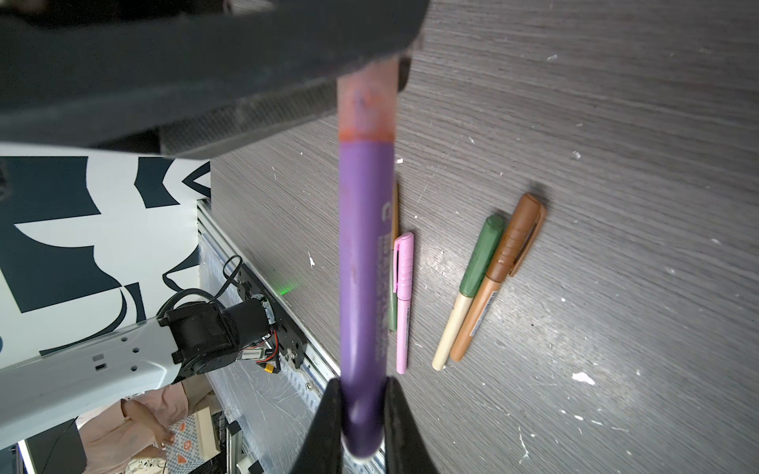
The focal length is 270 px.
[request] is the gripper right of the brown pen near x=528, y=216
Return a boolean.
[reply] false
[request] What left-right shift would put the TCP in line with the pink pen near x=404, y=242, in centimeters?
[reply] For the pink pen near x=404, y=242: 3.0 centimeters right.
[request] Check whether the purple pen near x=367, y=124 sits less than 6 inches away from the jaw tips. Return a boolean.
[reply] true
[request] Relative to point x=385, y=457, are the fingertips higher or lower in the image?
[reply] The fingertips are higher in the image.
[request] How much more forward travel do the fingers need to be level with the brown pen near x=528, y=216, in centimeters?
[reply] 9.1 centimeters ahead.
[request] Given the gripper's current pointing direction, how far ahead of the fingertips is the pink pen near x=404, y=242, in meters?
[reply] Close to 0.140 meters.
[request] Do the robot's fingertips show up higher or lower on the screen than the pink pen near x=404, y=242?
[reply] In the picture, the robot's fingertips appear lower than the pink pen near x=404, y=242.
